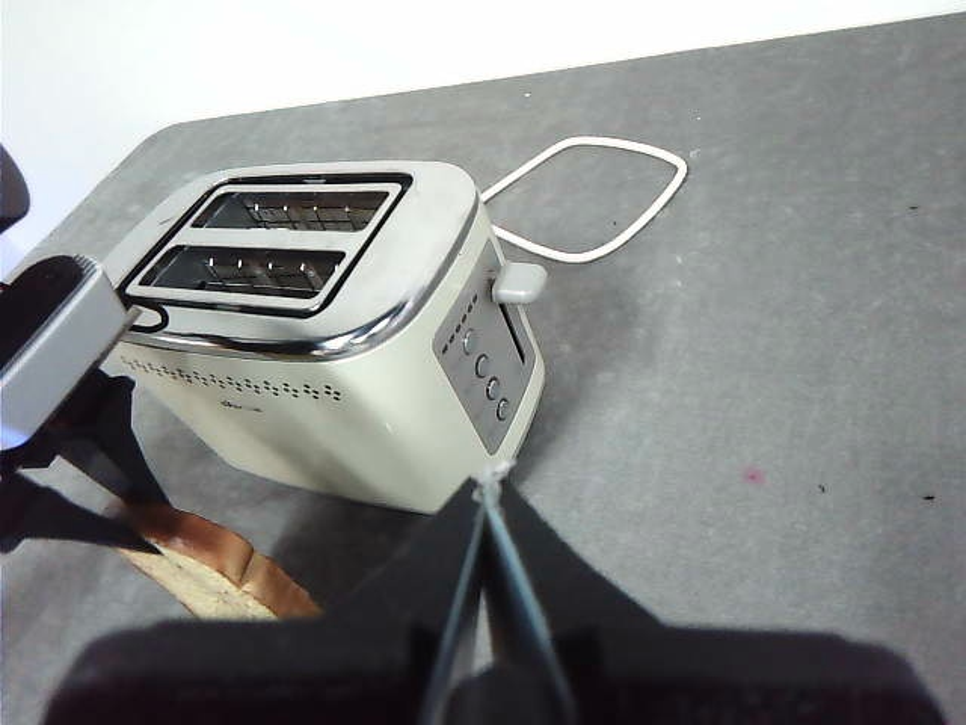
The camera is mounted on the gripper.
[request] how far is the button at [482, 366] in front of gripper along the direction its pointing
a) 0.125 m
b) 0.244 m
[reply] b) 0.244 m
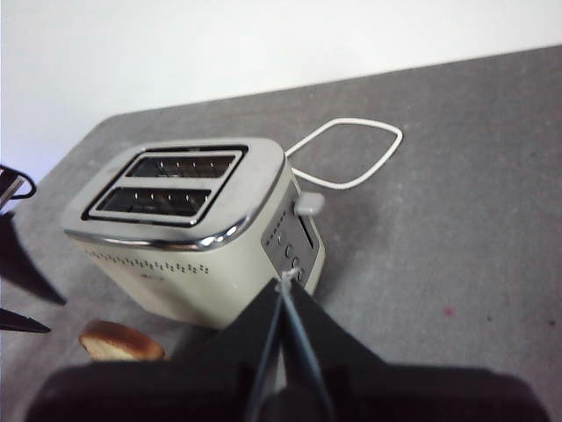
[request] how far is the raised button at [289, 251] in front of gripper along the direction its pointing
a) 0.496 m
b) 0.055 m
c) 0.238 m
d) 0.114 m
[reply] c) 0.238 m
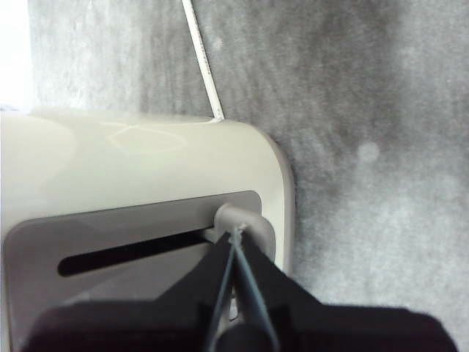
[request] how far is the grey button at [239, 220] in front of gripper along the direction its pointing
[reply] 0.021 m
